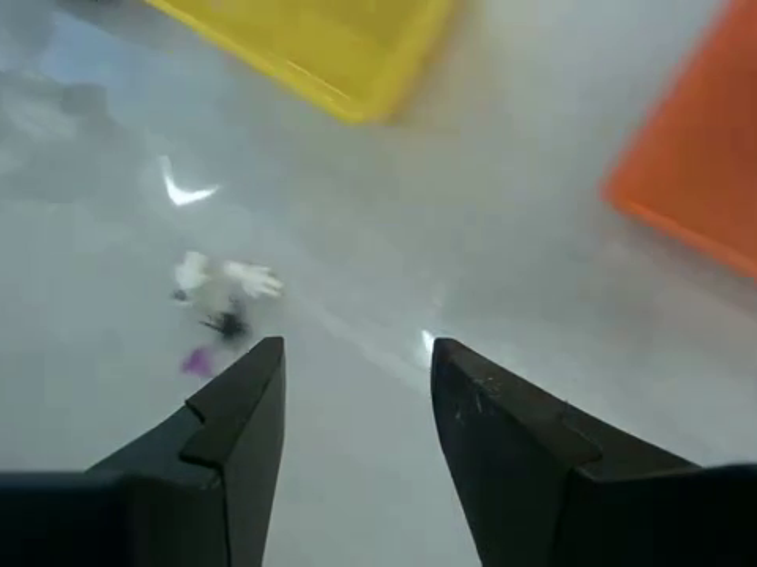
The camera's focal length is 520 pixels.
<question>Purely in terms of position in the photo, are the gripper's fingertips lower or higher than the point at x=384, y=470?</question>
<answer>In the photo, the gripper's fingertips appear higher than the point at x=384, y=470.</answer>
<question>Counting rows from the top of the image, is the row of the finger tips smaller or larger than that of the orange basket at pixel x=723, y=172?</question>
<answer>The row number is larger for the finger tips.</answer>
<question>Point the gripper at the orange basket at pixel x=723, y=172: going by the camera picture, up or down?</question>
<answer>Head up to aim at the orange basket at pixel x=723, y=172.</answer>
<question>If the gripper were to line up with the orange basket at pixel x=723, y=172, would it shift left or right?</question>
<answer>Right for the orange basket at pixel x=723, y=172.</answer>
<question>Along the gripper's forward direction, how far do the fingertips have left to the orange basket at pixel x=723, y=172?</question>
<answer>125 millimeters from the fingertips.</answer>
